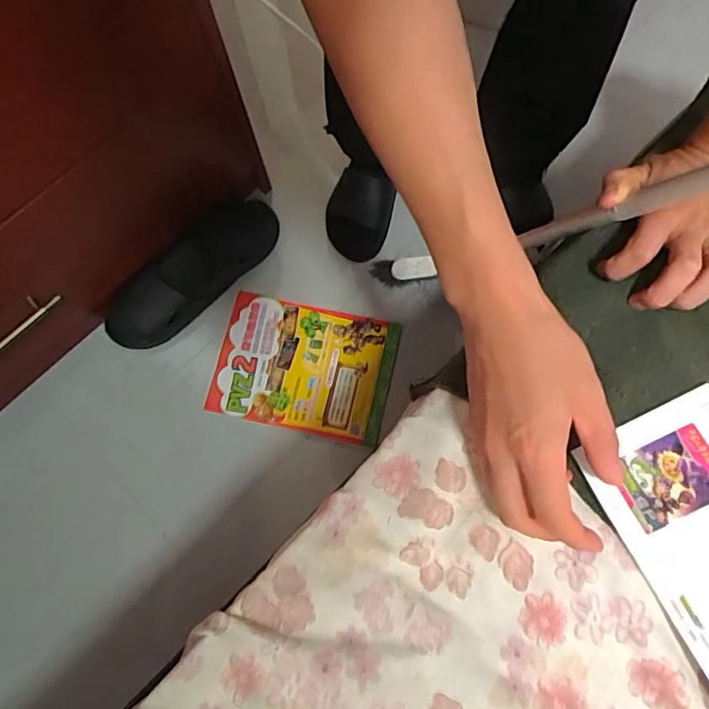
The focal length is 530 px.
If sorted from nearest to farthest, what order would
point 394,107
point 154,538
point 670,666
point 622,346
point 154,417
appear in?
point 394,107
point 670,666
point 622,346
point 154,538
point 154,417

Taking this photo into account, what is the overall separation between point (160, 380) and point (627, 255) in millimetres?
864

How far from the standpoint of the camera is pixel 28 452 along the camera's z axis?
88.9cm

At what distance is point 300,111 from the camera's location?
890mm

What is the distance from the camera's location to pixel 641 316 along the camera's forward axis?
0.402m

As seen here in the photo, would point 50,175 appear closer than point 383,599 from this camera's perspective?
No

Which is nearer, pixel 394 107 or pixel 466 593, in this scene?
pixel 394 107

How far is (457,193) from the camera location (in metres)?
0.302

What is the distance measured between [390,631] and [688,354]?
284 mm

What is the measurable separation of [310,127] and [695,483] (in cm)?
79.6

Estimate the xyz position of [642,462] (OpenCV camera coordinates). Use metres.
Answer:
(0.194, 0.073, 0.354)

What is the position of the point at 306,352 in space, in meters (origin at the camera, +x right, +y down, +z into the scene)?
(-0.079, -0.003, 0.860)

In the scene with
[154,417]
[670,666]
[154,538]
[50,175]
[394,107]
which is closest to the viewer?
[394,107]

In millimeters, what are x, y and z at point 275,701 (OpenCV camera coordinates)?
(-51, 225, 342)

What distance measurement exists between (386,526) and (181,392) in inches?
30.68

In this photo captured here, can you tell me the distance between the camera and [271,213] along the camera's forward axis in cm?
88.4

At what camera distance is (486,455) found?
33.4 cm

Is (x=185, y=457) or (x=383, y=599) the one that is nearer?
(x=383, y=599)

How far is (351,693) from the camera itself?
326 mm

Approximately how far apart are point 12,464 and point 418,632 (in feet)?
2.670

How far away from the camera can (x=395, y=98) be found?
292 millimetres

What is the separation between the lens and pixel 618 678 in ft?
1.076

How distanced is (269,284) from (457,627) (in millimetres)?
659
